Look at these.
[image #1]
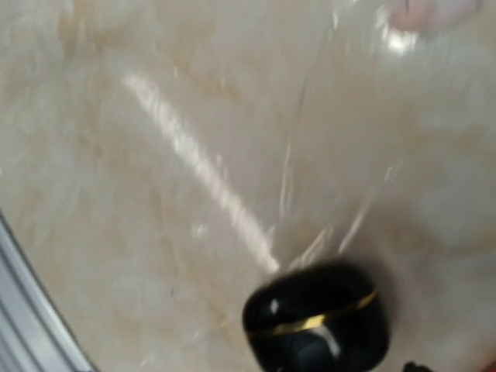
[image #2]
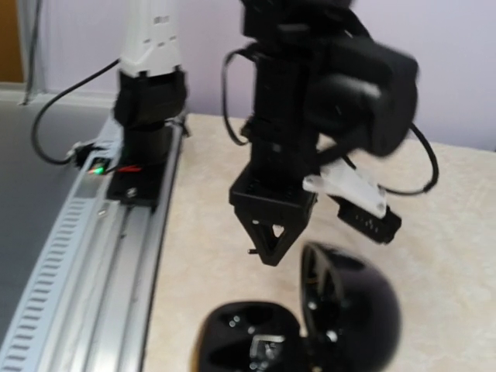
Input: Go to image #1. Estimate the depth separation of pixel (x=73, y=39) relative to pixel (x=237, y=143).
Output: 1.0in
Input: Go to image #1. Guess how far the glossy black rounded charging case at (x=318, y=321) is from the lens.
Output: 5.1in
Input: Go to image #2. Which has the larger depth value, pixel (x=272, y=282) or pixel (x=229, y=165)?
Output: pixel (x=229, y=165)
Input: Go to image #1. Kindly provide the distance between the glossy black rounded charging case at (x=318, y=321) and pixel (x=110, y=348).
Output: 4.9in
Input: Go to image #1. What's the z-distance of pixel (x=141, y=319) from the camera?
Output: 7.4in
